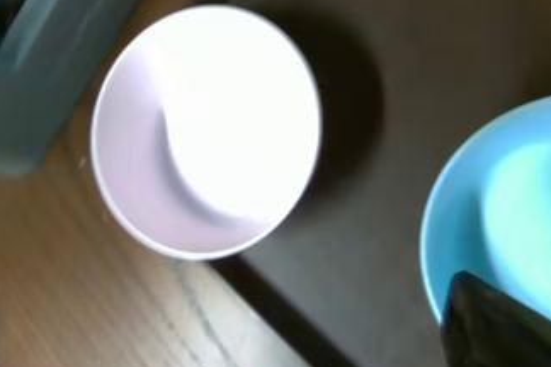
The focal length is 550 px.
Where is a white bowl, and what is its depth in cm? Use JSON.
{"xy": [206, 119], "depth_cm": 30.3}
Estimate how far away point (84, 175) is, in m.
0.34
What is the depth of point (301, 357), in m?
0.27
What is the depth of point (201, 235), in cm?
27.3
